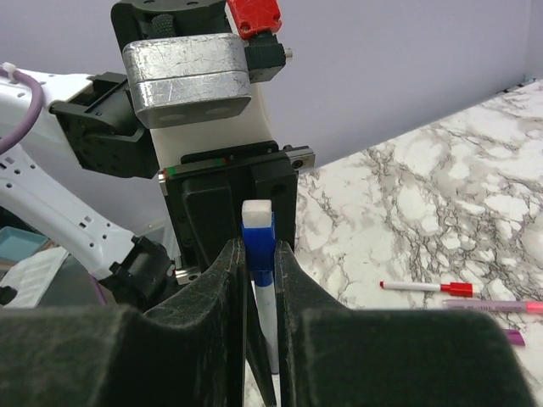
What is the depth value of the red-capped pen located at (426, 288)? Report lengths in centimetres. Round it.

Seen from the camera, the red-capped pen located at (426, 288) lies at a depth of 41 cm.

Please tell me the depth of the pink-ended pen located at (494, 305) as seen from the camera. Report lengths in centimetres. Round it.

The pink-ended pen located at (494, 305) has a depth from the camera of 36 cm.

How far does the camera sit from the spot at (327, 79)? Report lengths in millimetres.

The depth of the spot at (327, 79) is 638 mm.

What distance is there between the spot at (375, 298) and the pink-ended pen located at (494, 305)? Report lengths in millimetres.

As the crow flies, the spot at (375, 298) to the pink-ended pen located at (494, 305) is 130 mm.

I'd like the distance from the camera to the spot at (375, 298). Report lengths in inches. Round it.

From the lens, the spot at (375, 298) is about 17 in away.

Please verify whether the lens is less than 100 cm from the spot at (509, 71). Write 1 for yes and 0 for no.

1

